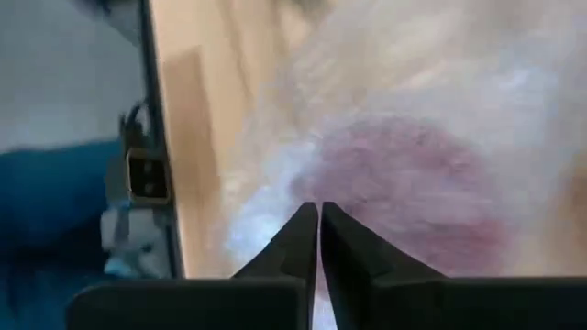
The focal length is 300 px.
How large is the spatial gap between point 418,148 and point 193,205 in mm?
188

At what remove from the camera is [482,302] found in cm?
3.3

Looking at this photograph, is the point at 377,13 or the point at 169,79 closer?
the point at 377,13

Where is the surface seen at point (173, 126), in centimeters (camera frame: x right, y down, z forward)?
(-11.4, -3.7, 28.1)

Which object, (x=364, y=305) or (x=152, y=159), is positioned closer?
(x=364, y=305)

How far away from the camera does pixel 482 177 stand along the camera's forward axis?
19.3 centimetres

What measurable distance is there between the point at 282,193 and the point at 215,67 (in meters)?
0.139

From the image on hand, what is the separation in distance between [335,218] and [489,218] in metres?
0.153

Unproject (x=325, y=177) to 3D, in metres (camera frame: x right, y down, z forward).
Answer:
(0.024, 0.009, 0.226)

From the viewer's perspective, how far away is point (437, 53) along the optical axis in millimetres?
216

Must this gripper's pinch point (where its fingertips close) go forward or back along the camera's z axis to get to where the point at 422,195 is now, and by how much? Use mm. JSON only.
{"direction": "forward", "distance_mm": 93}

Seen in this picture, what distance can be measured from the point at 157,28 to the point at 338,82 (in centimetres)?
21.0

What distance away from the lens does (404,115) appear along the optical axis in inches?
8.49

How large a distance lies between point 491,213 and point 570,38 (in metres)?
0.126

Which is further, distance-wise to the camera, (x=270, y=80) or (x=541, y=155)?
(x=270, y=80)

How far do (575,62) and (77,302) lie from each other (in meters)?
0.272

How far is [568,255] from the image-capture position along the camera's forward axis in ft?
0.568

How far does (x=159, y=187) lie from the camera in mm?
256

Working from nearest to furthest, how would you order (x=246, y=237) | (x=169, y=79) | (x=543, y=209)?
(x=543, y=209) < (x=246, y=237) < (x=169, y=79)

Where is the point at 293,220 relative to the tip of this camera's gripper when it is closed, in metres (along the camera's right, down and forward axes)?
(-0.010, -0.003, -0.023)

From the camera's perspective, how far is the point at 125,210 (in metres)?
0.228

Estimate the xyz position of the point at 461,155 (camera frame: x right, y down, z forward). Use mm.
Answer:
(115, -7, 199)

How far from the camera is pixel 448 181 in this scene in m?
0.199

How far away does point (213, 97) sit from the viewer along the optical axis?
27.3cm

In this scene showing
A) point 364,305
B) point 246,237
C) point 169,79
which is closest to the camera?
point 364,305

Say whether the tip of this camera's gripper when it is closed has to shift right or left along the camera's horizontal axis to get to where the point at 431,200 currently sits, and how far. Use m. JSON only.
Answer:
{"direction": "right", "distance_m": 0.084}

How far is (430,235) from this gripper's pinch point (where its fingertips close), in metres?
0.123
